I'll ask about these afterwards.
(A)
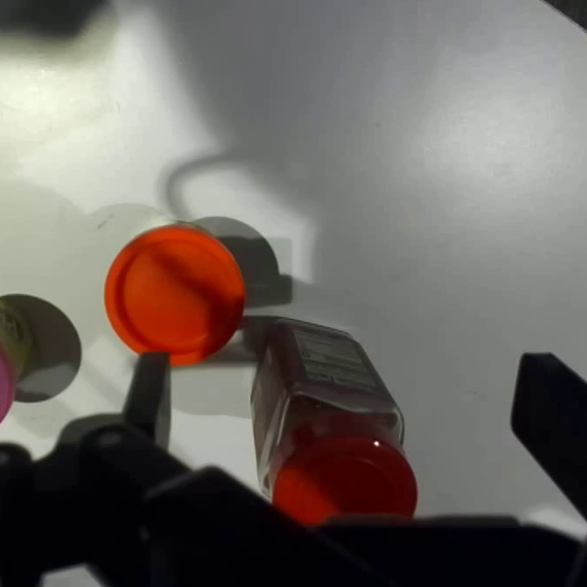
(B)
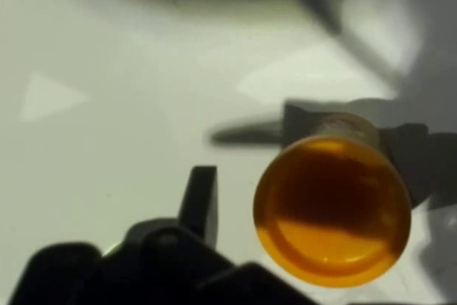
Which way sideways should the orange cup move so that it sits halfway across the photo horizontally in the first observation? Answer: Right.
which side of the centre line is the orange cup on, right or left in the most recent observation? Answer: Right.
